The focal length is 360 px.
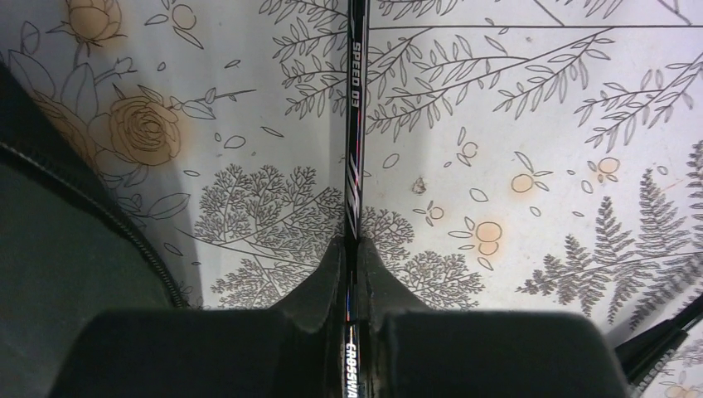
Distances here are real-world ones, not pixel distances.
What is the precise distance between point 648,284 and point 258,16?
0.198 meters

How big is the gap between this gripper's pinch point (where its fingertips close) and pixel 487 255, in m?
0.059

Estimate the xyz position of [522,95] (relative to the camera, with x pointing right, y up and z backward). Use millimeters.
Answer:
(61, 39, -129)

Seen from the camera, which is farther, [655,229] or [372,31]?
[655,229]

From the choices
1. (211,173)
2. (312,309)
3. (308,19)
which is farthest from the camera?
(211,173)

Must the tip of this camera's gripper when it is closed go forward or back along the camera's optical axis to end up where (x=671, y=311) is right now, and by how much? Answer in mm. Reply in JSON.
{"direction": "forward", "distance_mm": 19}

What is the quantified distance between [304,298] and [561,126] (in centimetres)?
11.4

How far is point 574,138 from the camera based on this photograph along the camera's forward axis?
135 mm

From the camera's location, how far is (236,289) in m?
0.161

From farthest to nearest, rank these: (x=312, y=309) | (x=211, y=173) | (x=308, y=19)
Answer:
(x=211, y=173)
(x=308, y=19)
(x=312, y=309)

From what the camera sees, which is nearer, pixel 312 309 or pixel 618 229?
pixel 312 309

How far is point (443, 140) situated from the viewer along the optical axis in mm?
135

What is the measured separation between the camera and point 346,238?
0.468ft

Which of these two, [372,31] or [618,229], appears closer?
[372,31]

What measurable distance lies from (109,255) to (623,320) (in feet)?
0.770

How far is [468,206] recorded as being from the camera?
0.479 ft

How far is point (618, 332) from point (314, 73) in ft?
0.608

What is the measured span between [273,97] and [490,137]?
0.082 meters

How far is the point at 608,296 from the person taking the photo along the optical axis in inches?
6.47

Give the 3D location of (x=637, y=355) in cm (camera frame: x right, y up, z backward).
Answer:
(12.9, -7.0, -16.2)

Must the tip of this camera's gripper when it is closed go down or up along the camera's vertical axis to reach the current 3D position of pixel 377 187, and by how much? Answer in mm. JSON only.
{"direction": "up", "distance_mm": 24}

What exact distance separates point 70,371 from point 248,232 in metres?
0.121

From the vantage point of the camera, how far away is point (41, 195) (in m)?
0.135

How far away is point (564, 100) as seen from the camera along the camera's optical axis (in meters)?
0.129

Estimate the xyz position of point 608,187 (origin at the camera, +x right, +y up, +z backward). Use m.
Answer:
(0.102, 0.006, -0.143)

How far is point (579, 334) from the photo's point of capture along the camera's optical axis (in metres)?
0.032

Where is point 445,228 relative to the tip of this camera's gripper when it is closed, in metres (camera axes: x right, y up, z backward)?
(0.039, 0.008, 0.000)
